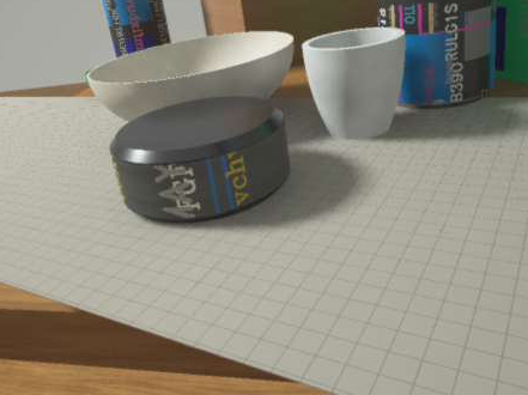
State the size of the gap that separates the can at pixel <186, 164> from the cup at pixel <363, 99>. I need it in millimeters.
32
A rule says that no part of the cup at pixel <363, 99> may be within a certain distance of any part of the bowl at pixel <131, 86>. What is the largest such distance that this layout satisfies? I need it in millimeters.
21
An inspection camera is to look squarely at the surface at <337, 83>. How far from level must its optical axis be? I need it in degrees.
7
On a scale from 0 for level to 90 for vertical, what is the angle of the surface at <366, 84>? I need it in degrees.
82
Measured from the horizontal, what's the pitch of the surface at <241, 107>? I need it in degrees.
0
